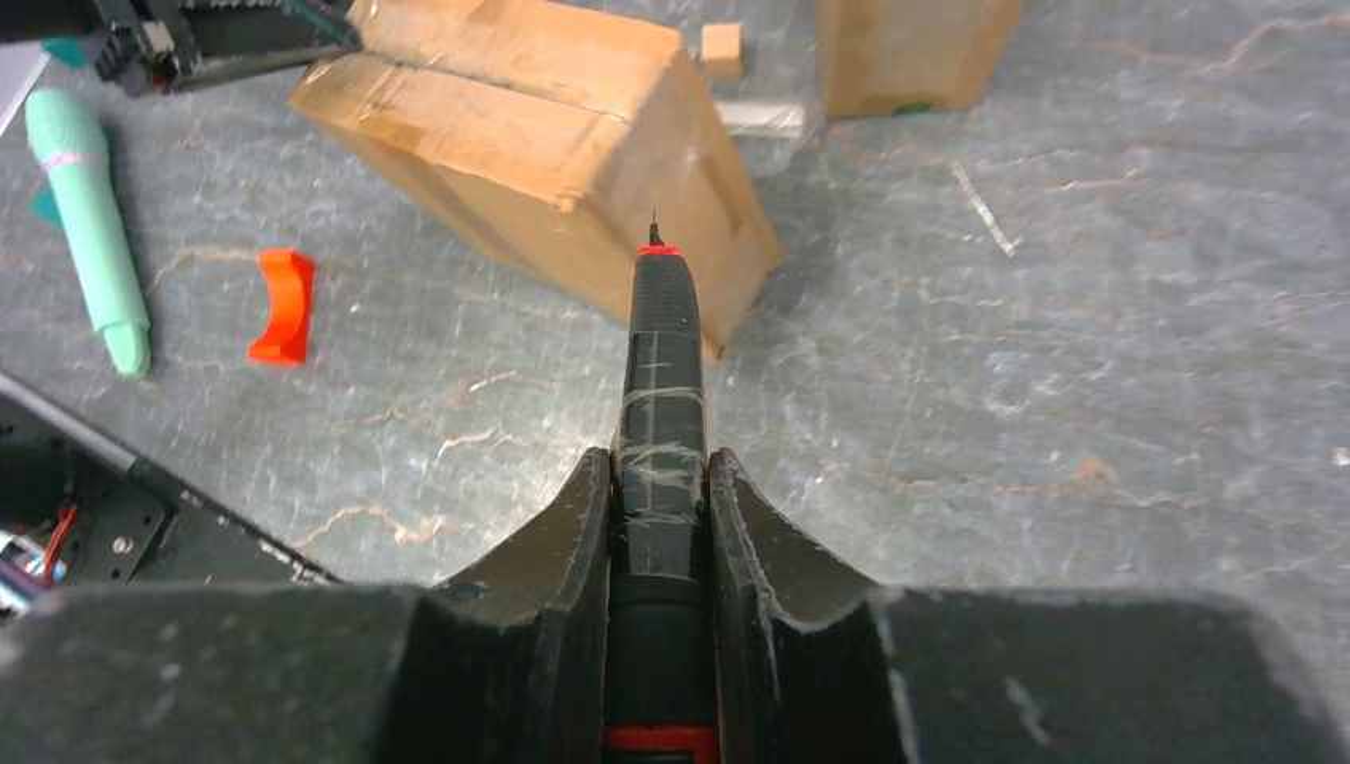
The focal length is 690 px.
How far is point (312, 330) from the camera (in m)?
0.482
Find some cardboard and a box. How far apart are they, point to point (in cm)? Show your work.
Cardboard: pixel (911, 51), depth: about 37.5 cm
Box: pixel (522, 107), depth: about 26.7 cm
Gap in the image plane: about 20.4 cm
Depth gap = 37.5 - 26.7 = 10.8 cm
Straight-line distance = sqrt(gap in the image plane^2 + depth gap^2) = sqrt(20.4^2 + 10.8^2) = 23.1 cm
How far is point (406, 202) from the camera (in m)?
0.488
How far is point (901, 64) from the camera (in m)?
0.389
